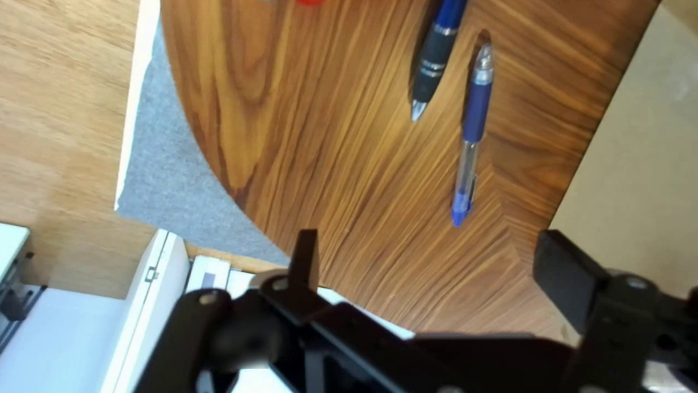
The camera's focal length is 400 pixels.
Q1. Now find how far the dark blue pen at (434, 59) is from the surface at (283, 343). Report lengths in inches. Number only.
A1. 5.4

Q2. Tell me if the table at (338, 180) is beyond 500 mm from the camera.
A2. Nope.

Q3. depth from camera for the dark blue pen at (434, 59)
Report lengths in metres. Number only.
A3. 0.182

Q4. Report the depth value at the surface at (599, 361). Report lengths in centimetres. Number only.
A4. 7.6

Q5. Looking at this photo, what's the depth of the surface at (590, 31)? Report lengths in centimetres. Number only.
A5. 18.3

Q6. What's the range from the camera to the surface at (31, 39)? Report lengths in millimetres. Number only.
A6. 1119

